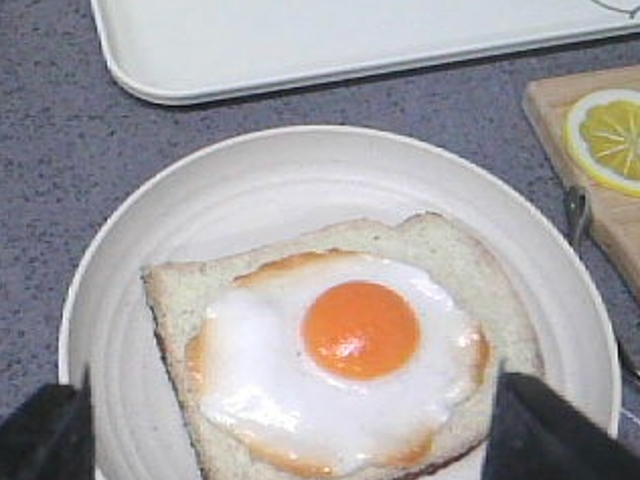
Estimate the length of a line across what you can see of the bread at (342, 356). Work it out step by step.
True size ≈ 13.3 cm
Endpoints: (182, 410), (520, 297)
Apparent size = √((520 - 182)² + (410 - 297)²) = 356 px
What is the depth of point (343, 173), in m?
0.41
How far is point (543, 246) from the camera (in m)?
0.38
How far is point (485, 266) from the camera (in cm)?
38.2
